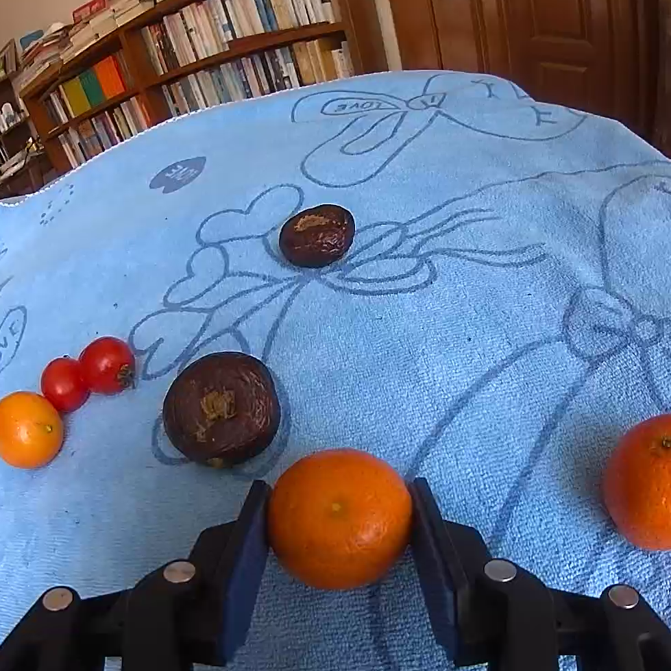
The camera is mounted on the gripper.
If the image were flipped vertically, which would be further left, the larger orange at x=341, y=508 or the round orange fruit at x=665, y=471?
The larger orange.

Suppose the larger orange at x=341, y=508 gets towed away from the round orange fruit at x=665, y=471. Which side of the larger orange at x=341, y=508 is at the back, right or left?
Right.

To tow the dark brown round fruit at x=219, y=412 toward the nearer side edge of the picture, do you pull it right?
No.

